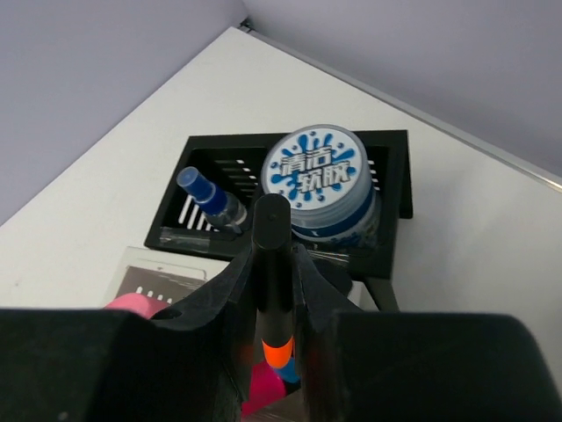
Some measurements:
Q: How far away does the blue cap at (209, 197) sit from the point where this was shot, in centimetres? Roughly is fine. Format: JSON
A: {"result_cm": 26}
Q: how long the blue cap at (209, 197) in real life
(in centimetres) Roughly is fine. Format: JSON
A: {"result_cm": 4}
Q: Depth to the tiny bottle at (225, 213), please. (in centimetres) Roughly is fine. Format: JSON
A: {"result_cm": 28}
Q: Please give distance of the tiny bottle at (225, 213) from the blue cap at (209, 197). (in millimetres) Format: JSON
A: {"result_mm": 22}
